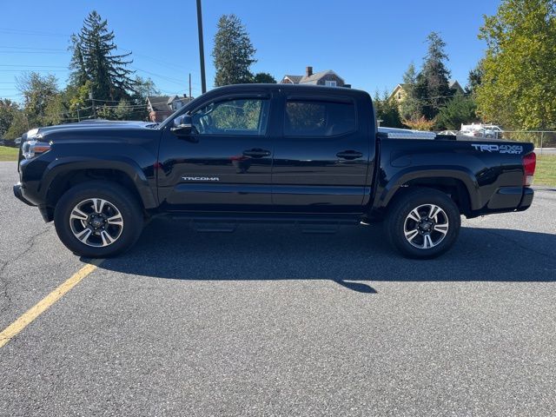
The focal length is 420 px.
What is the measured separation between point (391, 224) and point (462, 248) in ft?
4.29

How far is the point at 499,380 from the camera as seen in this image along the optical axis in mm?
2699

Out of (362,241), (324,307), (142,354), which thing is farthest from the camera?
(362,241)

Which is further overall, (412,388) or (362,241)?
(362,241)

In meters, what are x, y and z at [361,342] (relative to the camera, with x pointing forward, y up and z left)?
(3.12, -0.99, -0.62)

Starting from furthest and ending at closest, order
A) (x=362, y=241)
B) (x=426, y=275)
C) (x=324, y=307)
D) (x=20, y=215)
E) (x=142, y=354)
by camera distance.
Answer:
(x=20, y=215), (x=362, y=241), (x=426, y=275), (x=324, y=307), (x=142, y=354)

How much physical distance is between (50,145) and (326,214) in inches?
123

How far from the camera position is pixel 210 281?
13.9 feet

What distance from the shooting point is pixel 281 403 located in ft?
8.02

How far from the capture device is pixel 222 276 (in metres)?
4.35

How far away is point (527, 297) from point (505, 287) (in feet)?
0.83

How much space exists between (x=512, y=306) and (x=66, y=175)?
4723 mm

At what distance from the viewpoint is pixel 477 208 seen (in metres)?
4.95

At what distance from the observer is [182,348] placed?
300 centimetres

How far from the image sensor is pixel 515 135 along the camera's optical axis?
3084cm

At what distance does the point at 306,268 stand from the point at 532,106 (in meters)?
31.3

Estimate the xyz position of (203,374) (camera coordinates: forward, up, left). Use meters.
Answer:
(2.70, -1.06, 0.47)

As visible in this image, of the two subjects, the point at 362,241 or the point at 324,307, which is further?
the point at 362,241

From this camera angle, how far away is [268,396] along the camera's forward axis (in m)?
2.51

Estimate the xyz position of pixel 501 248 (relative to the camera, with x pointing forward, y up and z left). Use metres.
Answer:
(5.52, -0.53, -2.92)

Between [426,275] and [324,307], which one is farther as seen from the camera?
[426,275]

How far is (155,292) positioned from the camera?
13.0 ft

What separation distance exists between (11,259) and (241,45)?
64.7 metres
